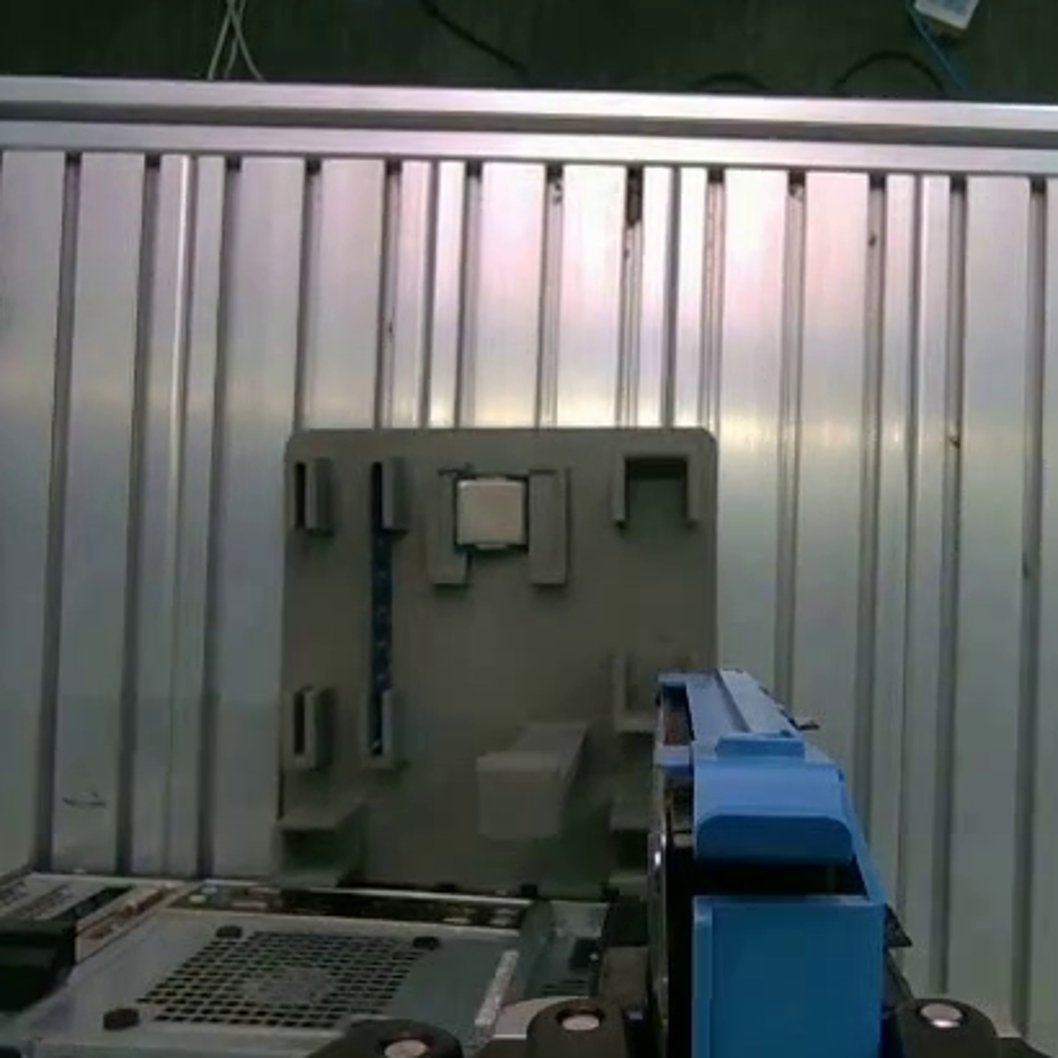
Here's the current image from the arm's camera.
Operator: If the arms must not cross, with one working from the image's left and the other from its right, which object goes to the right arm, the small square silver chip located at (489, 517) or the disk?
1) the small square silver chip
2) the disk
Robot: 2) the disk
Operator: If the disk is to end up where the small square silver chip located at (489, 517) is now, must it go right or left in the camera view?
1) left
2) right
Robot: 1) left
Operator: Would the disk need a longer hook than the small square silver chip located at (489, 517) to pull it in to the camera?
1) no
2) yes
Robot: 1) no
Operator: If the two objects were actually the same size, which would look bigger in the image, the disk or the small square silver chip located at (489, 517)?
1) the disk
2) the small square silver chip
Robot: 1) the disk
